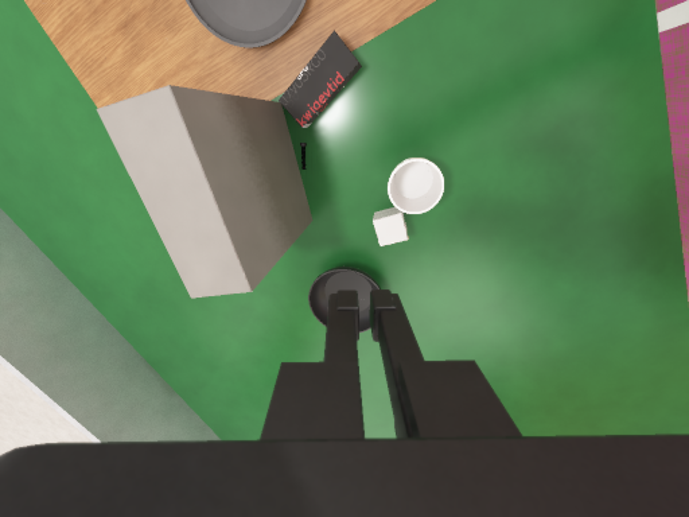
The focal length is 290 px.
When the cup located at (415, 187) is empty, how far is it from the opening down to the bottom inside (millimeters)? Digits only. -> 51
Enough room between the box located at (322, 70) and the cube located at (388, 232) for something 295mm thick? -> no
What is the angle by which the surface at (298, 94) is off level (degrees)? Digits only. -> 0
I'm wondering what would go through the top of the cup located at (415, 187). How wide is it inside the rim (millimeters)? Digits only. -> 60
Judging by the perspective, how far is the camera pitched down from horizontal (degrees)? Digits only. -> 63
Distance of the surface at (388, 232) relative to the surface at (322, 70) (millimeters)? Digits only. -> 206
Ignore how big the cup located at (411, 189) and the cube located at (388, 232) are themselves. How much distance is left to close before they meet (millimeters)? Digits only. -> 6
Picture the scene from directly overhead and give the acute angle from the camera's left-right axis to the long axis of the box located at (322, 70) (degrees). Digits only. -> 43
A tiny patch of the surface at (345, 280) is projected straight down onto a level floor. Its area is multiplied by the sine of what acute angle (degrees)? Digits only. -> 90
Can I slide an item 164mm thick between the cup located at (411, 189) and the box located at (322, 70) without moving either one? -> no
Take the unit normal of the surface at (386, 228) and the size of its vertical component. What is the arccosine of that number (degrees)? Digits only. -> 0
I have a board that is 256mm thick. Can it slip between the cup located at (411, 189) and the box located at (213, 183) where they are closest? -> no
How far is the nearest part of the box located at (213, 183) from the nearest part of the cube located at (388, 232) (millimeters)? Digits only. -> 95
